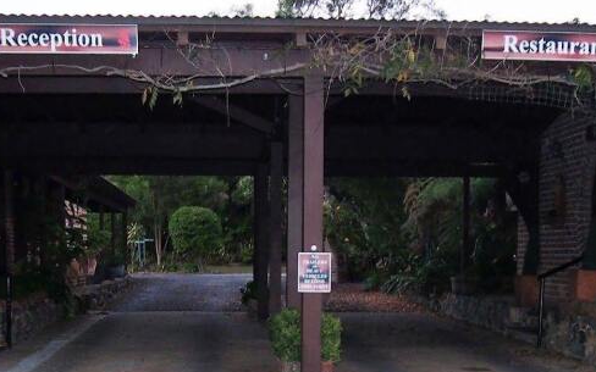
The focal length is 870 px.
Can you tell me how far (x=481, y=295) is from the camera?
14.9m

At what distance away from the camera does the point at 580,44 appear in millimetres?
7473

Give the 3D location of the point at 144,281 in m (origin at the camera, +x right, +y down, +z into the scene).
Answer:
(-4.89, 3.04, 27.83)

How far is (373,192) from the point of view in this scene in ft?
73.8

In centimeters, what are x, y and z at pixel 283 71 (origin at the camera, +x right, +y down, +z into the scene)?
(-12, -102, 767)

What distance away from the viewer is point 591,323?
9727 mm

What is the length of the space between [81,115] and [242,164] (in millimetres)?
3697

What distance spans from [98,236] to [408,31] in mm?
13501

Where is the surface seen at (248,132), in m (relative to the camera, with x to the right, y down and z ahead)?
(-0.79, -0.86, 13.88)

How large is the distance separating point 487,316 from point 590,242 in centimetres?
358

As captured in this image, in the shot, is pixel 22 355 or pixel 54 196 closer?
pixel 22 355

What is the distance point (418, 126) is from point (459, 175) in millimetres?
2199

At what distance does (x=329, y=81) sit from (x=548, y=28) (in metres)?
1.98

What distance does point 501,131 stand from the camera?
1334 centimetres

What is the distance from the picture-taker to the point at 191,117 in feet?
43.8

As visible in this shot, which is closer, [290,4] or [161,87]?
[161,87]

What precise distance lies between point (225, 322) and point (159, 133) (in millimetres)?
3412

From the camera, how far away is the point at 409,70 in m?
7.45

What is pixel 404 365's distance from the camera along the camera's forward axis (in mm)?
9865

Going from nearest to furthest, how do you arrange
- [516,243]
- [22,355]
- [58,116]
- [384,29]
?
[384,29] → [22,355] → [58,116] → [516,243]

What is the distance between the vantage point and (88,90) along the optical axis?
27.3 feet

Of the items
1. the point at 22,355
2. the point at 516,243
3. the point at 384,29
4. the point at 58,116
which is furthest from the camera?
the point at 516,243
